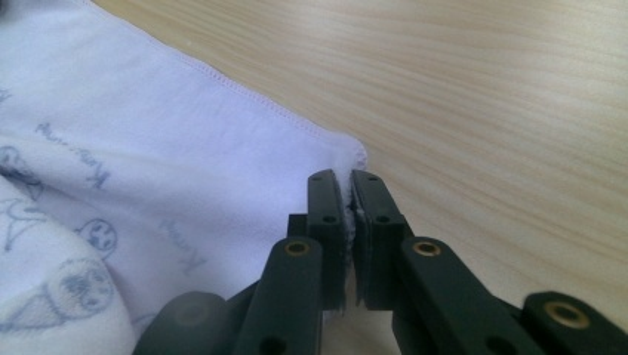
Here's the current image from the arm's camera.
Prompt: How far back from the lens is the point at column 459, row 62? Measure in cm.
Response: The depth is 16.1 cm.

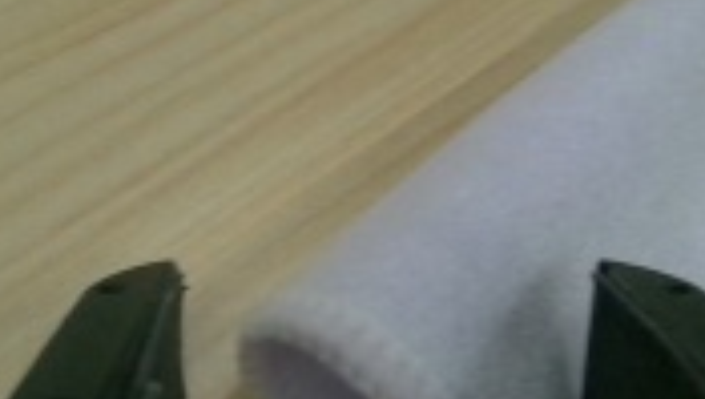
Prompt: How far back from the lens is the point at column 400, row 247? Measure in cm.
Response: The depth is 9.8 cm.

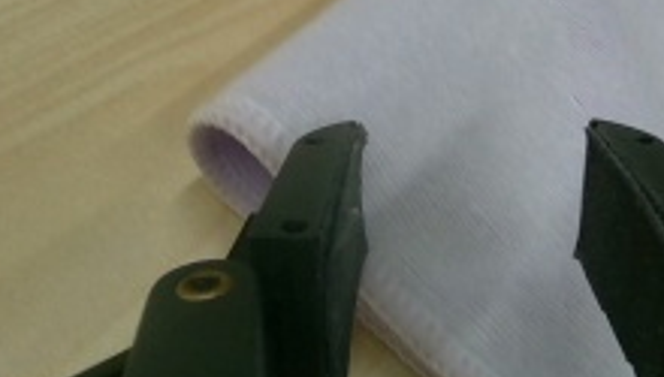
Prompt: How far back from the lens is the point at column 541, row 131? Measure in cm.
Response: The depth is 13.8 cm.

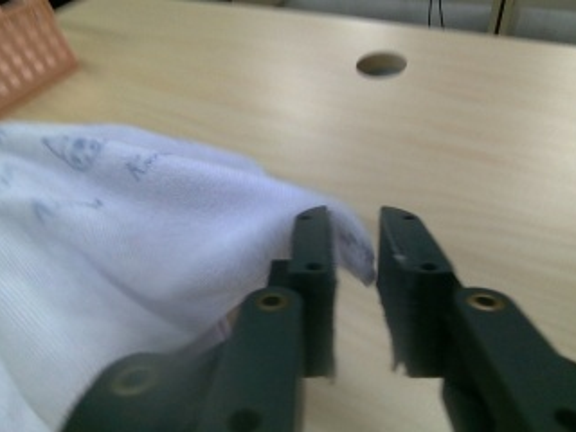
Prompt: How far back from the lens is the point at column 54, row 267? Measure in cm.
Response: The depth is 14.1 cm.

